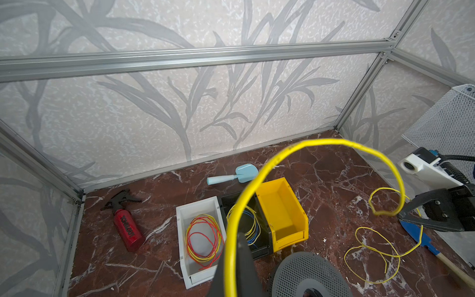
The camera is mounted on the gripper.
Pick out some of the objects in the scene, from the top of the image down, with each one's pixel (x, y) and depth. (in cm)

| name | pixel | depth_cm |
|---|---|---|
| light blue toy shovel | [246, 172] | 65.7 |
| yellow plastic bin | [287, 220] | 56.0 |
| red wire | [217, 235] | 45.9 |
| red spray bottle | [132, 238] | 45.1 |
| black plastic bin | [263, 246] | 46.7 |
| white plastic bin | [192, 276] | 41.1 |

